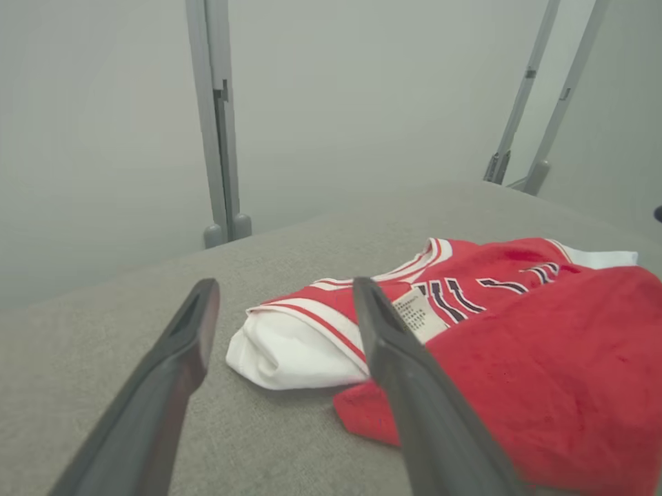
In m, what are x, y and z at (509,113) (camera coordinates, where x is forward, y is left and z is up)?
(1.188, -0.583, 0.442)

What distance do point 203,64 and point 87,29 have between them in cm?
16.7

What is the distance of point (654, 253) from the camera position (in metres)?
0.474

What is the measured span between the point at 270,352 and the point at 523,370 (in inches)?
5.86

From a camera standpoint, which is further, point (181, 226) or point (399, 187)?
point (399, 187)

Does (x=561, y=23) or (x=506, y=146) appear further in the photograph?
(x=506, y=146)

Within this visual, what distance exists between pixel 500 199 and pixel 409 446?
0.595m

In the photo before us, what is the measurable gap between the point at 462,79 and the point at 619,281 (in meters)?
0.874

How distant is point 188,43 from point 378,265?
455 mm

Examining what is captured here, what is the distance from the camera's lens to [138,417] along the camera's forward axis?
0.188ft

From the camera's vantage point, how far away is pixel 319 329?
0.739ft

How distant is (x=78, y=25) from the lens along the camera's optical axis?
0.416 m

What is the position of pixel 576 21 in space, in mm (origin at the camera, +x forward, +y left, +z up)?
(994, -671, 623)

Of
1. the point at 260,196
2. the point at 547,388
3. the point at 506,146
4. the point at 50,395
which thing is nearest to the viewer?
the point at 547,388

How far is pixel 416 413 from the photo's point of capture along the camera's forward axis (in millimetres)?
66

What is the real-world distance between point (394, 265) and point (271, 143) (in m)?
0.440

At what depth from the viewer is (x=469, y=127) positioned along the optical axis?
1095 millimetres

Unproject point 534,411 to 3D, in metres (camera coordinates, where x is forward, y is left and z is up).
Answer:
(0.188, -0.109, -0.088)

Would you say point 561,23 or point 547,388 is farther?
point 561,23

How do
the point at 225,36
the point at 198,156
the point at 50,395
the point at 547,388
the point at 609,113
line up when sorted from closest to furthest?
the point at 547,388
the point at 50,395
the point at 225,36
the point at 198,156
the point at 609,113

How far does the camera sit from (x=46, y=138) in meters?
0.446

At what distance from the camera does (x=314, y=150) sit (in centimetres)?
77.6

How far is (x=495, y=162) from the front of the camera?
1265 mm
